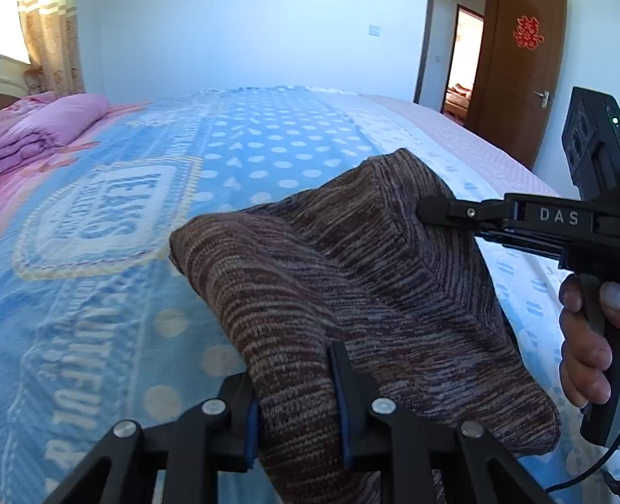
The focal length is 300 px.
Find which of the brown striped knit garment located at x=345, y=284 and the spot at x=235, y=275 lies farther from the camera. the brown striped knit garment located at x=345, y=284
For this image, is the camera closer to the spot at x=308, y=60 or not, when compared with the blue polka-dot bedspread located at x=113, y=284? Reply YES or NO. NO
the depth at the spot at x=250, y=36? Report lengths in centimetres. About 169.9 centimetres from the camera.
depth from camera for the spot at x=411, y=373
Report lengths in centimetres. Estimated at 14.0 centimetres.
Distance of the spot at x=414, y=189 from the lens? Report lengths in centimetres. Around 19.6 centimetres.
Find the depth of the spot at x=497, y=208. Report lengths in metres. Around 0.129 metres.
